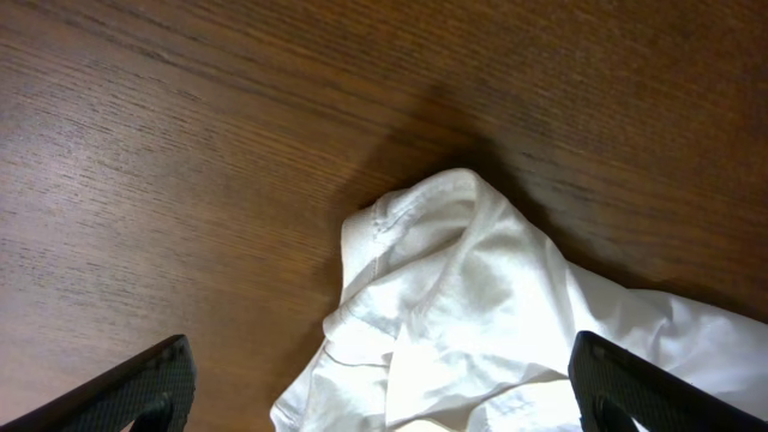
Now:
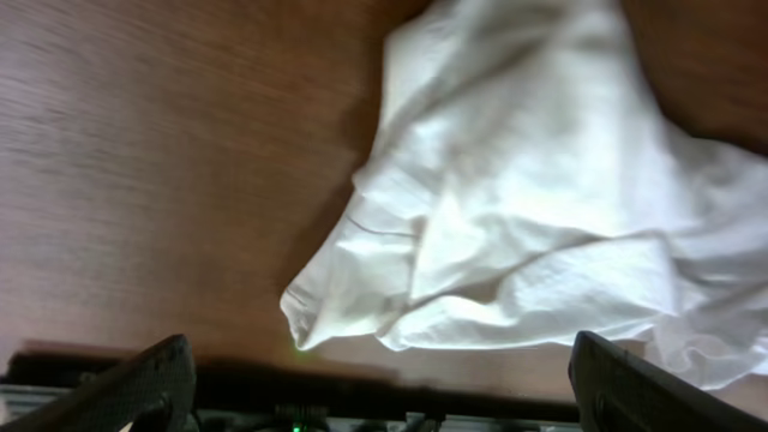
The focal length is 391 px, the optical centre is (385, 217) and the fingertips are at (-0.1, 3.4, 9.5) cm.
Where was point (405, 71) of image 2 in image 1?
[358, 249]
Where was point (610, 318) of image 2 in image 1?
out of view
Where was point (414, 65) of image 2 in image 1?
[365, 245]
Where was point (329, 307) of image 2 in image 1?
[307, 428]
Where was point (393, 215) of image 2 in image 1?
[362, 352]
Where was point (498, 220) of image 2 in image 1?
[464, 356]
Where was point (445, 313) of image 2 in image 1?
out of view
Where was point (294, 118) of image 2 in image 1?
[276, 271]
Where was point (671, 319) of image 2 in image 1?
out of view
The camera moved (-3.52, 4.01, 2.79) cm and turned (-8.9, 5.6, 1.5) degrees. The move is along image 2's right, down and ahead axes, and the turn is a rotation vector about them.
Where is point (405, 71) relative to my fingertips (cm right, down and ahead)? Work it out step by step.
Match in image 1: (358, 249)
Lens distortion: small
Corrected for the turn = (358, 249) rotated by (8.9, -5.6, -1.5) degrees = (319, 189)
Disparity in y = 189 − 71 = 118 px
Pixels from centre = 189 − 217 = -28 px
Depth = (focal length × move down − pixels from centre × move ahead) / disparity = (391 × 4.01 − (-28) × 2.79) / 118 = (1567.91 − (-78.12)) / 118 = 1646.03 / 118 = 13.9 cm
Right of the camera = (x − centre x) × depth / focal length = (405 − 385) × 13.9 / 391 = 0.7 cm
Down from the camera = (y − centre y) × depth / focal length = (71 − 217) × 13.9 / 391 = -5.2 cm
From the fingertips = (right, down, depth) − fingertips = (0.7, -5.2, 13.9) − (-0.1, 3.4, 9.5) = (0.8, -8.6, 4.4) cm
Between the fingers? no
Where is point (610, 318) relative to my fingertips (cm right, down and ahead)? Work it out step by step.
Match in image 1: out of view, so can't triangulate
Estimated depth ≈ 24.7 cm
Right of the camera = (x − centre x) × depth / focal length = (610 − 385) × 24.7 / 391 = 14.2 cm
Down from the camera = (y − centre y) × depth / focal length = (318 − 217) × 24.7 / 391 = 6.4 cm
From the fingertips = (right, down, depth) − fingertips = (14.2, 6.4, 24.7) − (-0.1, 3.4, 9.5) = (14.3, 3.0, 15.2) cm
Between the fingers? no
